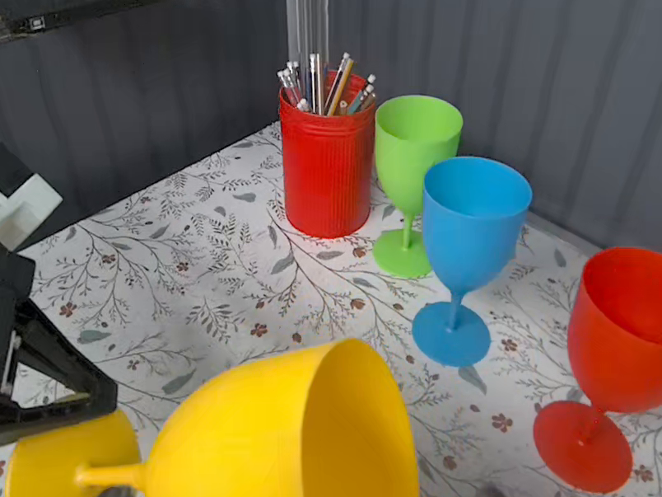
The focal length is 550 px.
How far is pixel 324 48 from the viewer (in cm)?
86.5

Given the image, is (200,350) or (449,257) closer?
(449,257)

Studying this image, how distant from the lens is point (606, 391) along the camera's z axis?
0.388 meters

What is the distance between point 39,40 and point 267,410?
1.856 feet

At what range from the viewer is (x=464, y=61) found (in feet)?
2.298

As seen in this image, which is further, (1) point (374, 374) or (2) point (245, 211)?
(2) point (245, 211)

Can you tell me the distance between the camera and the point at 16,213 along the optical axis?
0.888 feet

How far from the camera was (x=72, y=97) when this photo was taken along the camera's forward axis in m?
0.639

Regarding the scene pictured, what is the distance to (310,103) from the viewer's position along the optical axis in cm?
63.3

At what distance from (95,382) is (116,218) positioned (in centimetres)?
44.6

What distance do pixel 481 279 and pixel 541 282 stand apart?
0.675 feet

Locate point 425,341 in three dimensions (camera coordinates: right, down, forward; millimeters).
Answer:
(91, 84, 567)

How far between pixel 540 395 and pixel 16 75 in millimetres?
621

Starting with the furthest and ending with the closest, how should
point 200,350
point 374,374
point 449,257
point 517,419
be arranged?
point 200,350, point 517,419, point 449,257, point 374,374

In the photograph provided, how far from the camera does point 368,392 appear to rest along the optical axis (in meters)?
0.230

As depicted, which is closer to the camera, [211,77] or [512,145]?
[512,145]

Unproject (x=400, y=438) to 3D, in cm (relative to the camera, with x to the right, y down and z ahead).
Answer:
(2.8, 7.3, 23.9)

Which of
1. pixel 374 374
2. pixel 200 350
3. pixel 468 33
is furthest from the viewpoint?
pixel 468 33

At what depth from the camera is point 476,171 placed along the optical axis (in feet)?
1.610

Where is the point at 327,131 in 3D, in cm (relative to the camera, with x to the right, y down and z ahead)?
(-0.6, -11.5, 56.8)

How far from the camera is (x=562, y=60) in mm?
609

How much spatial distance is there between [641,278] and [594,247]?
0.289 metres

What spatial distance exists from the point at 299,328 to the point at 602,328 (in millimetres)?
296
